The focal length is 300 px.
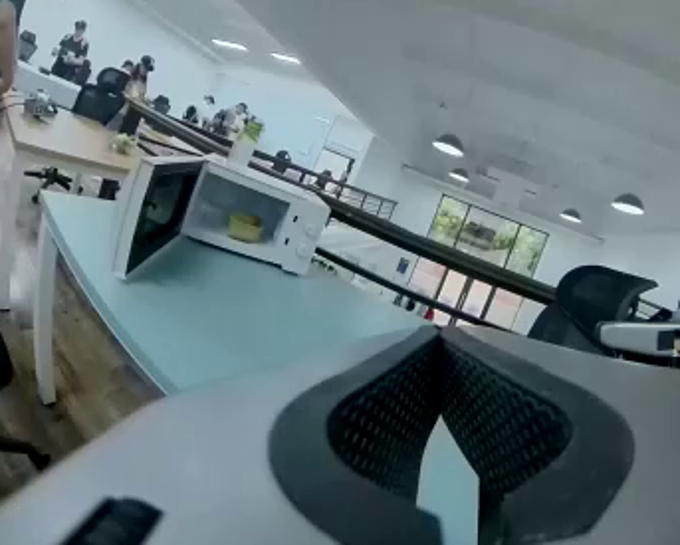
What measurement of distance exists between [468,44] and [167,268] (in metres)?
4.036

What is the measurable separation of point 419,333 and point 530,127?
17.721 feet

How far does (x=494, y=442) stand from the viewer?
0.268ft

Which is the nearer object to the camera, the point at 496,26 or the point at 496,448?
the point at 496,448

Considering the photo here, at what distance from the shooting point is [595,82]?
219.6 centimetres

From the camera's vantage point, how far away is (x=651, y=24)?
1.069 m

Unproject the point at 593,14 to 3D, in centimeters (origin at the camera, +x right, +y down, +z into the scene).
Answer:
(227.3, -232.9, 139.6)

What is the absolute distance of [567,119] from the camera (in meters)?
3.172

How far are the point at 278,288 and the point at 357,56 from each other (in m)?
3.875

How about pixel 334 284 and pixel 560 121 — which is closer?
pixel 334 284

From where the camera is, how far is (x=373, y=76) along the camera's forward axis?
3.938 m

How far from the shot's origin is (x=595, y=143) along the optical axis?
3284 millimetres

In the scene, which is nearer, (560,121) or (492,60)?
(492,60)

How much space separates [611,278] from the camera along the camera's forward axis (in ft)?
1.802

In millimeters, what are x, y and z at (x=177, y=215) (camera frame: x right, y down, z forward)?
(-475, -142, 865)

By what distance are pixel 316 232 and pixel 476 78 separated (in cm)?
409.5

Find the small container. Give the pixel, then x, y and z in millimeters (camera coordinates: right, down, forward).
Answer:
(248, 228), at (-305, -135, 1024)

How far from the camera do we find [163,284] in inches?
27.03
